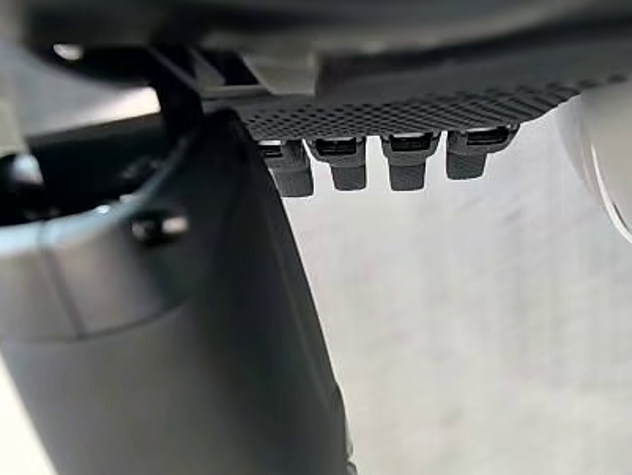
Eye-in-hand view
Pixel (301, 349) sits 2.7 inches from the camera.
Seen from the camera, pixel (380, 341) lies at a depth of 29.7 inches.
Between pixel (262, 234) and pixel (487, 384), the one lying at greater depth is pixel (487, 384).
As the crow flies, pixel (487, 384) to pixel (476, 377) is 0.7 inches.
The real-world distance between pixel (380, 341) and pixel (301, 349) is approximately 27.9 inches.
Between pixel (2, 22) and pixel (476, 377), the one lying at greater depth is pixel (476, 377).
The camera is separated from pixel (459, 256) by 24.7 inches.
